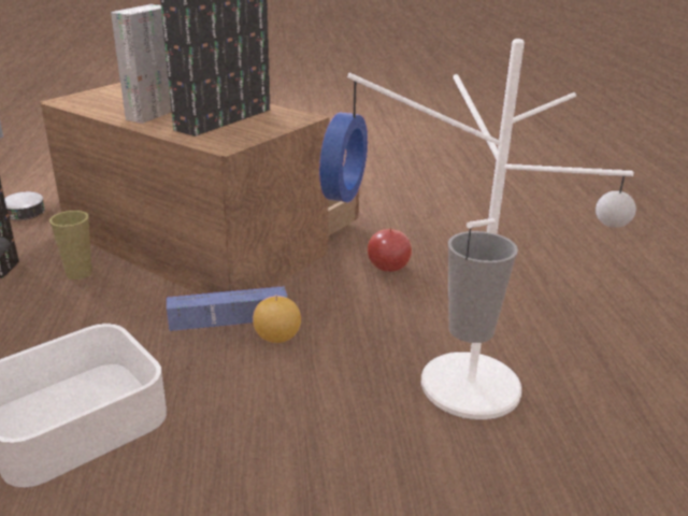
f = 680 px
Kindly provide the distance between the ball at (615,209) and the bin at (61,395). Answer: 75.8 centimetres
Kindly provide the distance between the can at (25,205) and the surface at (485,515). Answer: 114.2 centimetres
Kindly provide the distance between the surface at (215,9) and the cup at (73,242). Answer: 47.6 centimetres
Kindly provide the distance between the surface at (189,14) and the surface at (237,65). Answer: 13.6 centimetres
Kindly provide the distance between the surface at (588,122) and the surface at (79,166). Answer: 155.9 centimetres
Depth of the ball at (615,209) from the viewer? Answer: 74.3 centimetres
